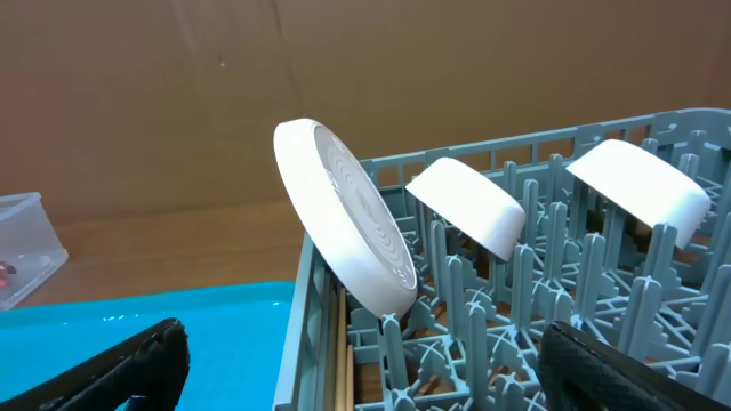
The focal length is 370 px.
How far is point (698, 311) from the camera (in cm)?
28.2
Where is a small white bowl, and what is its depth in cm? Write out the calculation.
Pixel: (450, 187)
Opposite edges: (426, 169), (518, 236)
Size in the image = sqrt((518 - 426)^2 + (236 - 169)^2) = 114 px
True size: about 10.0 cm
Distance = focal length * true size / size in the image = 370 * 10.0 / 114 = 32.5 cm
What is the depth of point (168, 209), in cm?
67.7
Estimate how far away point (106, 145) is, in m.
0.628
